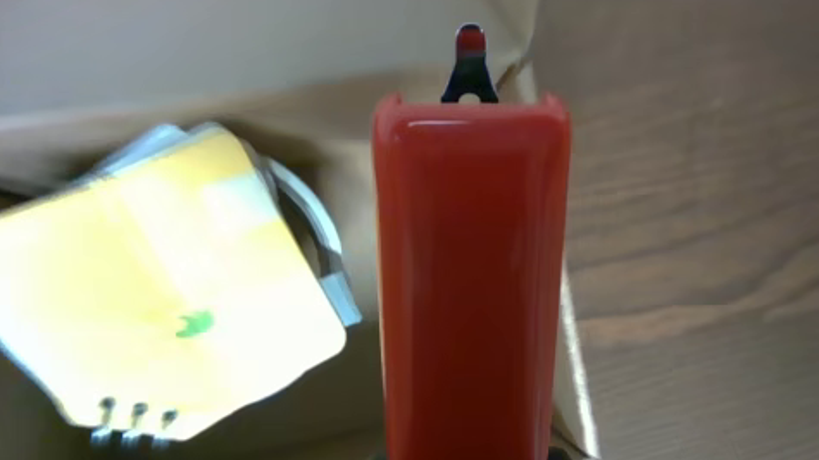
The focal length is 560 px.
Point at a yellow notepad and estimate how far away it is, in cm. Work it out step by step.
Position in the image: (135, 283)
Edges: (77, 188), (204, 428)
Span in pixels = sqrt((204 - 77)^2 + (428 - 188)^2) = 272 px
True span ≈ 7.9 cm
Depth = focal length * true span / span in pixels = 560 * 7.9 / 272 = 16.3 cm
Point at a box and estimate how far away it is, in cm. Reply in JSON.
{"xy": [59, 59], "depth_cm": 17.9}
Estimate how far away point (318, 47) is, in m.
0.183
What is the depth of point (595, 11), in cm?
28.6
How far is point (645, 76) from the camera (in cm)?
29.2
